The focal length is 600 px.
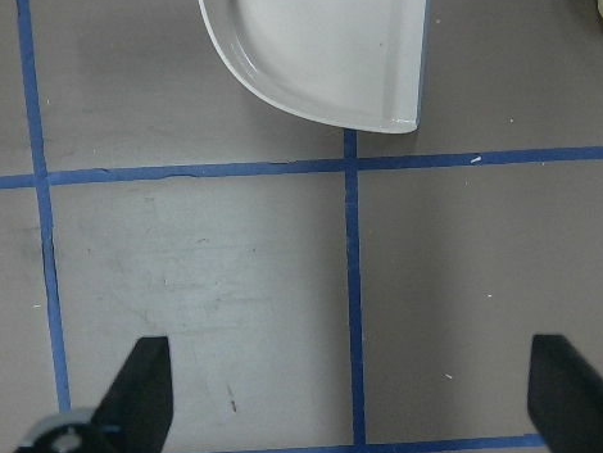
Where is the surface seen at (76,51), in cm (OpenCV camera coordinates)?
(-16.8, -13.0, 44.3)

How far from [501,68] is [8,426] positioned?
484 mm

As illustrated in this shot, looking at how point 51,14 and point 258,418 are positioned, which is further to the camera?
point 258,418

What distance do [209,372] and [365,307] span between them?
136 mm

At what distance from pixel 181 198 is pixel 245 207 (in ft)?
0.164

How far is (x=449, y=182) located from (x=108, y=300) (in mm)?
283

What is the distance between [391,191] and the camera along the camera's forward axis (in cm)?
46.4

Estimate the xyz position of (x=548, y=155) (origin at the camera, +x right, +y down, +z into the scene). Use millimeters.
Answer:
(191, -54, 459)

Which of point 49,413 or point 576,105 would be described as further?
point 49,413

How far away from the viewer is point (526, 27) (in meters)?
0.441

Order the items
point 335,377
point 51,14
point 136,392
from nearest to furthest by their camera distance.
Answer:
point 136,392, point 51,14, point 335,377

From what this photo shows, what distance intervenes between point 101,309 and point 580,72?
1.357 feet

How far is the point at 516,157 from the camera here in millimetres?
459

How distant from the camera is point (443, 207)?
46.6 cm

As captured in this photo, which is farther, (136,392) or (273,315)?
(273,315)

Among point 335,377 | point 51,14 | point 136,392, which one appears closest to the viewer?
point 136,392

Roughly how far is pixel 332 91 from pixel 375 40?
0.049 meters

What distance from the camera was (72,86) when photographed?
17.63 inches

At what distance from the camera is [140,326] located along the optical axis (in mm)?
484

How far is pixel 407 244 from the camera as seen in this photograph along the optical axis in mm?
472

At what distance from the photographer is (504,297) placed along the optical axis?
480 mm

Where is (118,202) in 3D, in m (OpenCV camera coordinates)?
(-0.141, -0.019, 0.464)

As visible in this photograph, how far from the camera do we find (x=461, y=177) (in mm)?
462
